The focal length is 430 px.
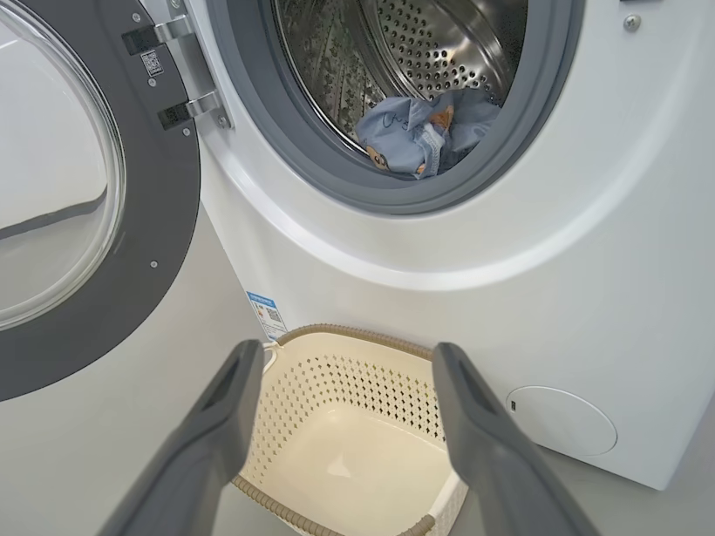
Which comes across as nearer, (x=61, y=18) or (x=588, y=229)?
(x=588, y=229)

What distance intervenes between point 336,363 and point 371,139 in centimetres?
27.9

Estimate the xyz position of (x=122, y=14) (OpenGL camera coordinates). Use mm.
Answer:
(-208, 226, -369)

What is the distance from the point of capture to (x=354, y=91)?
0.616m

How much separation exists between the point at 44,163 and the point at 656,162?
0.470m

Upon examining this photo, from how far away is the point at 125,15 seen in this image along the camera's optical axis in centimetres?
37.0

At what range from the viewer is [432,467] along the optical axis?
0.483m

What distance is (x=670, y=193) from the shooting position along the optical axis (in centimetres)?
25.0

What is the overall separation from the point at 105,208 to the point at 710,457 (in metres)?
0.656

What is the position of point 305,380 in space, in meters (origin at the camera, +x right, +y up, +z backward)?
(-0.066, -0.150, -0.554)

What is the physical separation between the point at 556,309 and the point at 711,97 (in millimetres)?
171

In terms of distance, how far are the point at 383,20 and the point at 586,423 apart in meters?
0.564

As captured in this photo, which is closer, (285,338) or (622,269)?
(622,269)

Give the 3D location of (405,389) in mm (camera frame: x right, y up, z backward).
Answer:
(57, -142, -489)

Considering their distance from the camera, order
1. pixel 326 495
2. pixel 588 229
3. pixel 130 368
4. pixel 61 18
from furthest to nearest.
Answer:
pixel 130 368 > pixel 326 495 > pixel 61 18 > pixel 588 229

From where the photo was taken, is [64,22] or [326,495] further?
[326,495]

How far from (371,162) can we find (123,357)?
612 millimetres

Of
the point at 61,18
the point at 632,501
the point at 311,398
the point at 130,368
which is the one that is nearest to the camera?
the point at 61,18

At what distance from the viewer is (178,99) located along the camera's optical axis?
42.0 centimetres

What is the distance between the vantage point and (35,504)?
20.98 inches

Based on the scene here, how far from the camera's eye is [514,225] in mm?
335

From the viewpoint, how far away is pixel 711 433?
0.442 meters

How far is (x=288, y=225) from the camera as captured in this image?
49.0cm
